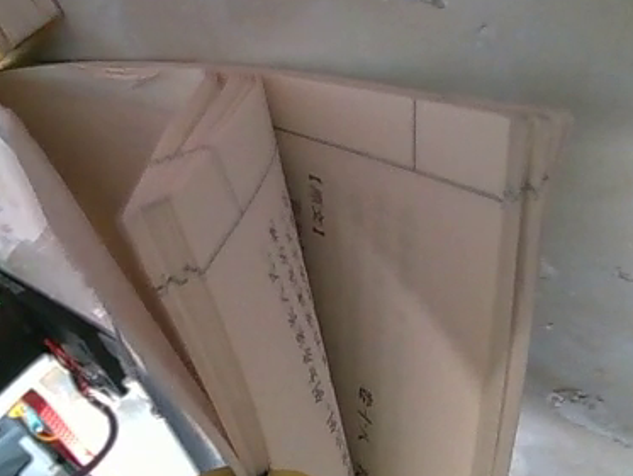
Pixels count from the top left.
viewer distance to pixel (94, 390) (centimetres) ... 50.5
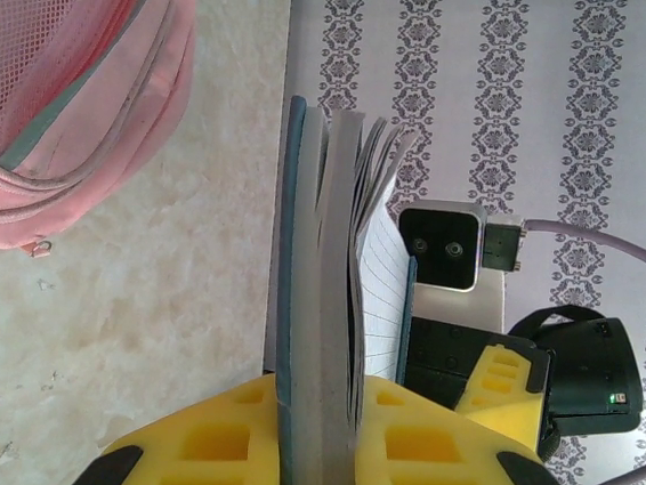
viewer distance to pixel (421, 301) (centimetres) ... 24.9
